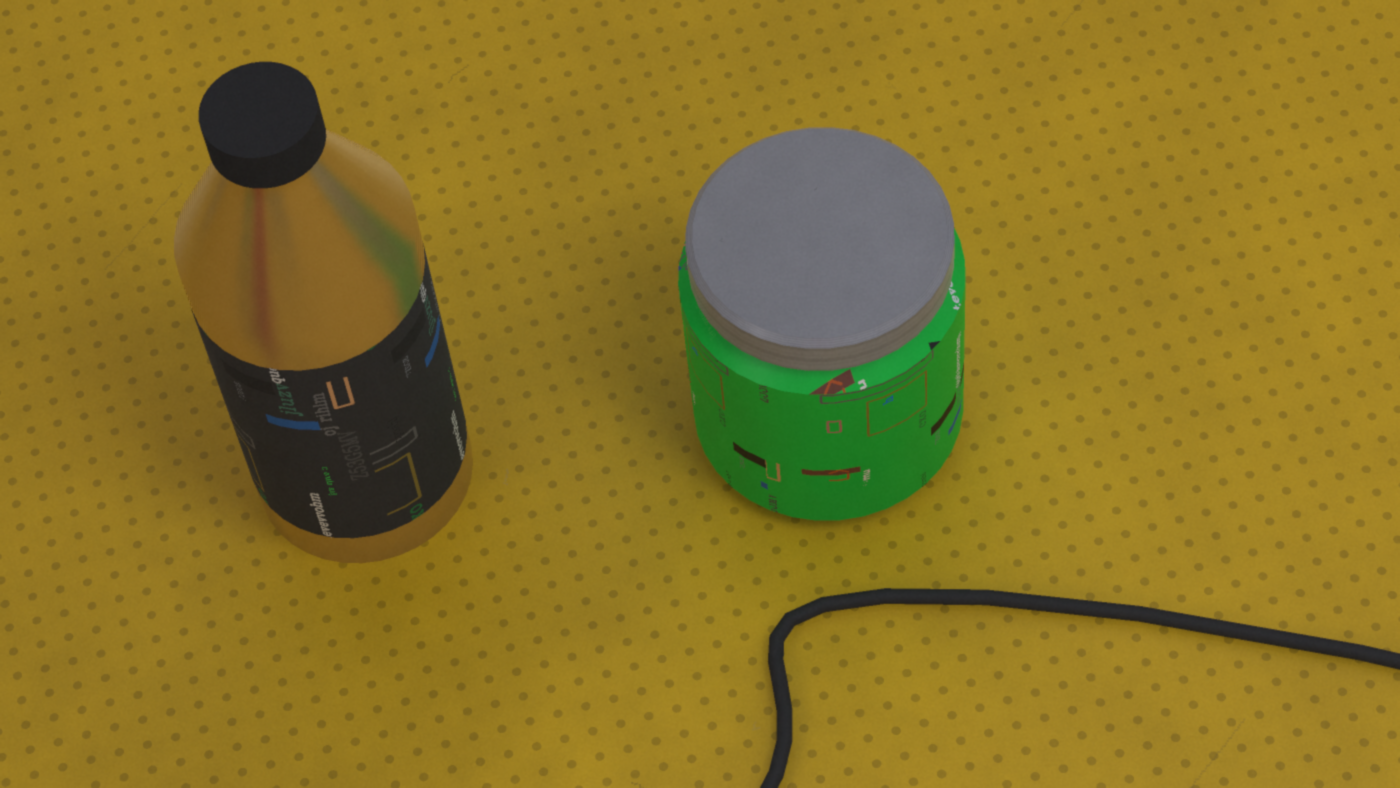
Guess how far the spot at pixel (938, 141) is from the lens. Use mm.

approx. 983 millimeters

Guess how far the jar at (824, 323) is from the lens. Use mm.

approx. 837 millimeters

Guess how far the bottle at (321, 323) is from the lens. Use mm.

approx. 812 millimeters

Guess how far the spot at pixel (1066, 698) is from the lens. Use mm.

approx. 879 millimeters

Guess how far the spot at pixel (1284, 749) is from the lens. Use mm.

approx. 867 millimeters

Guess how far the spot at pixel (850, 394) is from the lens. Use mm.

approx. 850 millimeters

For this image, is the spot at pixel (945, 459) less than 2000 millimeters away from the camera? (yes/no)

yes

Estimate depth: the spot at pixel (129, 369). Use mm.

approx. 957 millimeters

